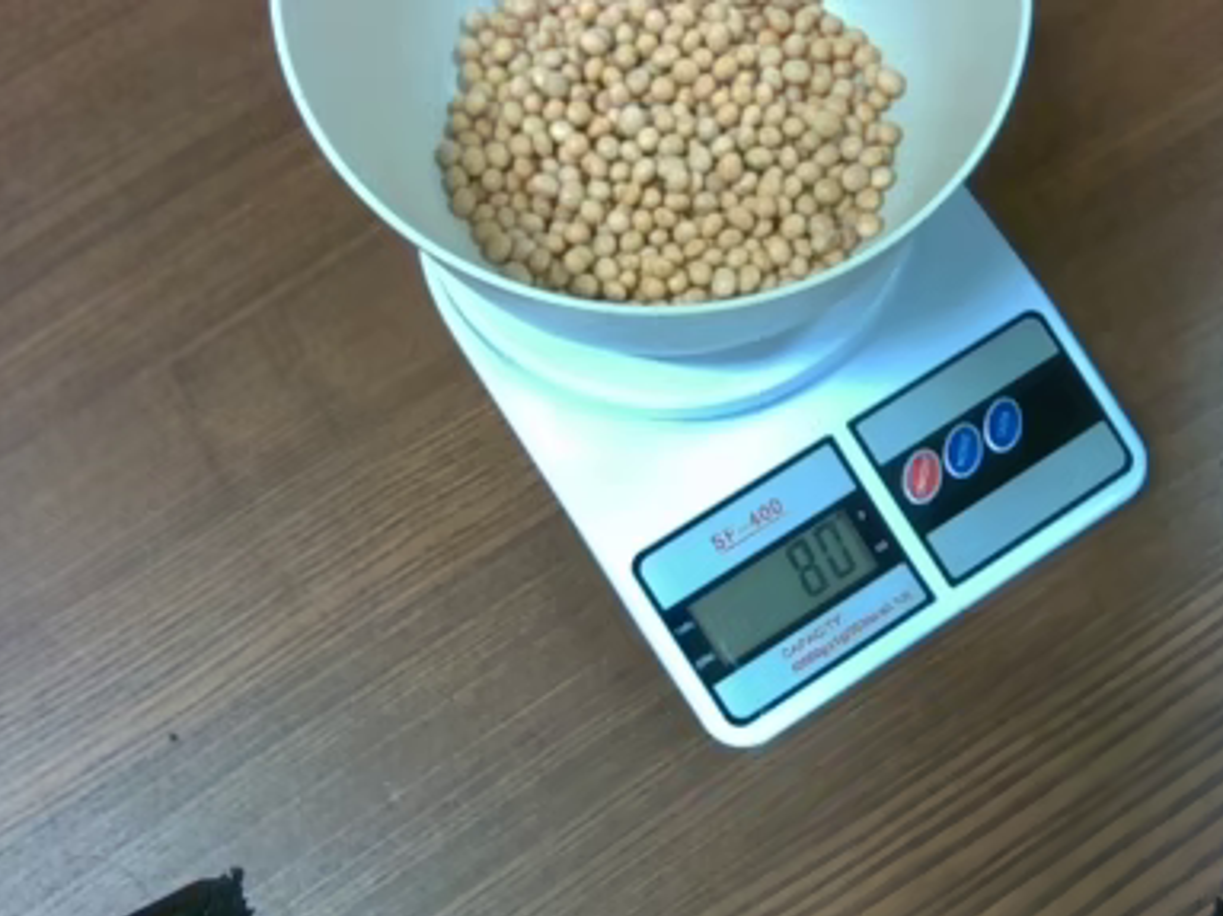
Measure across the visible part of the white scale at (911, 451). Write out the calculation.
Physical size ≈ 15.0 cm
Opposite edges: (573, 519), (1005, 241)
Apparent size = sqrt((1005 - 573)^2 + (519 - 241)^2) = 514 px
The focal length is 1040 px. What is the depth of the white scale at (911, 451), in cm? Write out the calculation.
Distance = focal length * physical size / apparent size = 1040 * 15.0 / 514 = 30.4 cm
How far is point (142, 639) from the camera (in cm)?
29.7
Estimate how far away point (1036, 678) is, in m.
0.31
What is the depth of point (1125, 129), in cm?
34.1
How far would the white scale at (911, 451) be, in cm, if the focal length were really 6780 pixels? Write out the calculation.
Distance = focal length * physical size / apparent size = 6780 * 15.0 / 514 = 197.9 cm
